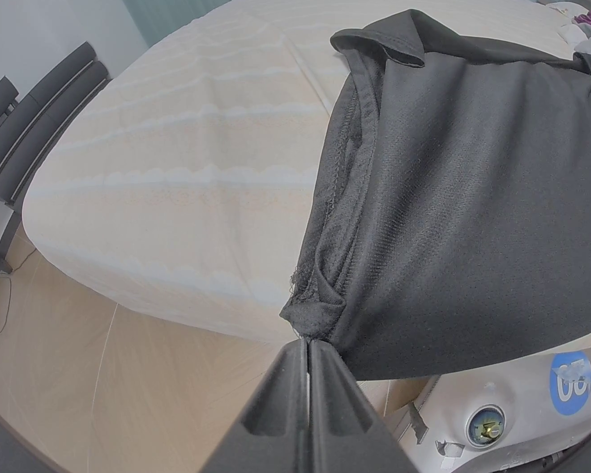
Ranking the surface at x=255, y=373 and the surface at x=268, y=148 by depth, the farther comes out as the surface at x=255, y=373.
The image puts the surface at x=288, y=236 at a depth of 133mm.
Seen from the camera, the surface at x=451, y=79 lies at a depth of 148mm.
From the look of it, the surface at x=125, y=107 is 265mm from the camera.
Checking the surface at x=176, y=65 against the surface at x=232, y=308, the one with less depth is the surface at x=232, y=308.
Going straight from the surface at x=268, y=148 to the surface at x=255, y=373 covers 502mm.
